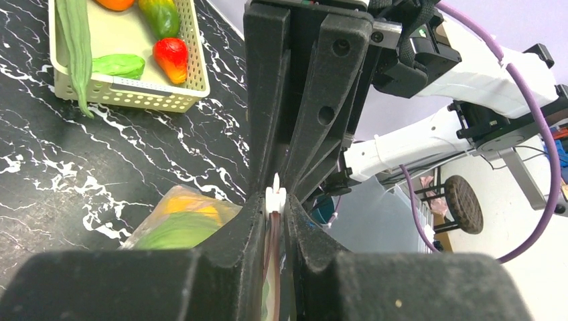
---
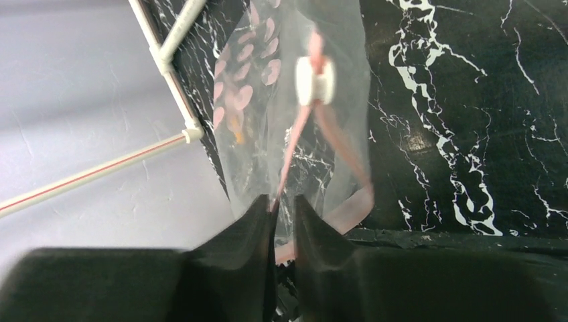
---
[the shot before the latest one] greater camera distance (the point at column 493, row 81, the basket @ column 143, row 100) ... basket @ column 143, row 100
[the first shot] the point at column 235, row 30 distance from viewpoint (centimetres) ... 70.9
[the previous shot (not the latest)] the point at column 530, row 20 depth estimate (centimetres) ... 54.6
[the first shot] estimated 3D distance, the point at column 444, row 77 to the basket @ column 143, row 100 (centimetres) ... 41.1
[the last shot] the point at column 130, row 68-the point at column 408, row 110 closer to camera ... point at column 408, row 110
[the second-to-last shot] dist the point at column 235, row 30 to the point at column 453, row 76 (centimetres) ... 56.6
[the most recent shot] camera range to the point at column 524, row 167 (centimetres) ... 24.8
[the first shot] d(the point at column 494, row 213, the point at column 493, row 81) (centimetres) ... 233.4
